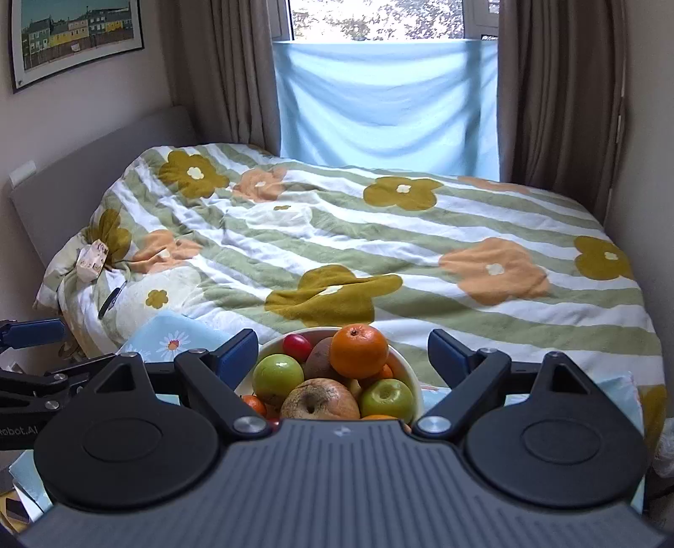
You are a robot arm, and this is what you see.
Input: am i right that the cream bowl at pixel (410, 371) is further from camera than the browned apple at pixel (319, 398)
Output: Yes.
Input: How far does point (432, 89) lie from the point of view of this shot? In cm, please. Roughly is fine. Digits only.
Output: 124
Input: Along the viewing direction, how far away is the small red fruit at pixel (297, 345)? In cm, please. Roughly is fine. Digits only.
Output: 33
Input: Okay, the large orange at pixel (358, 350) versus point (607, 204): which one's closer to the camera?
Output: large orange at pixel (358, 350)
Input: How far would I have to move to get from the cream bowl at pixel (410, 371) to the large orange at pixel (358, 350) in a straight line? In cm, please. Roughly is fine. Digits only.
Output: 6
